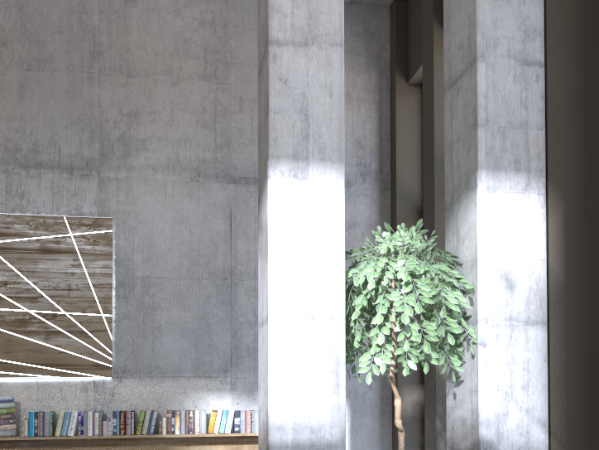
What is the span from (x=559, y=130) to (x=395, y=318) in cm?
138

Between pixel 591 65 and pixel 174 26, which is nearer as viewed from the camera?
pixel 591 65

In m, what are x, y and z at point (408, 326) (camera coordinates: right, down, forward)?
(0.56, 0.52, 3.71)

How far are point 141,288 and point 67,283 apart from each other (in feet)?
2.23

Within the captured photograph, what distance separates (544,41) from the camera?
14.1 feet

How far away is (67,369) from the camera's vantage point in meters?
6.67

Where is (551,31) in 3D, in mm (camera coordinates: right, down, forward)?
(1408, -1060, 4293)

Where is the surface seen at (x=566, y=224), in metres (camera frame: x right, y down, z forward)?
(1.49, 0.00, 4.08)

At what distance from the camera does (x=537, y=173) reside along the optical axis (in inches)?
162

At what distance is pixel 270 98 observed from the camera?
3950mm

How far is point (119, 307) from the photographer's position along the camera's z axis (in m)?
6.91

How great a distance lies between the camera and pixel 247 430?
21.6 ft

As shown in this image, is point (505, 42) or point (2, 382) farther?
point (2, 382)

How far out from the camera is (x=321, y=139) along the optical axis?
13.0 ft

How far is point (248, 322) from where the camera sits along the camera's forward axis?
23.2 feet

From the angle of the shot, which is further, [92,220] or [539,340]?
[92,220]

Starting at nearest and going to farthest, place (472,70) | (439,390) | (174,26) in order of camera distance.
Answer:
(472,70) < (439,390) < (174,26)

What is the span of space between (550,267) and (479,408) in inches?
34.8

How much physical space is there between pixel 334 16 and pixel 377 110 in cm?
370

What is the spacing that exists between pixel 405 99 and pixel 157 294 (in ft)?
10.3

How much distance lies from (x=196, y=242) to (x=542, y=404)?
4125 millimetres

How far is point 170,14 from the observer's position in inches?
298

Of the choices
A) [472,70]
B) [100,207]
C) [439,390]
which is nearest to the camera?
[472,70]
